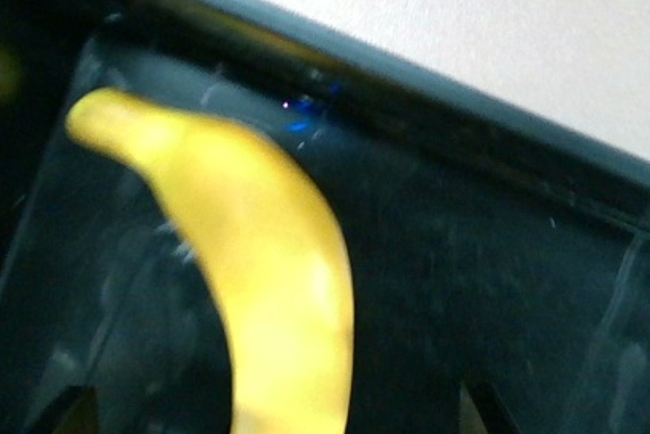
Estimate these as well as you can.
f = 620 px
* **wrist cam up-down from the gripper axis to the banana located at x=261, y=229:** up: 5 centimetres
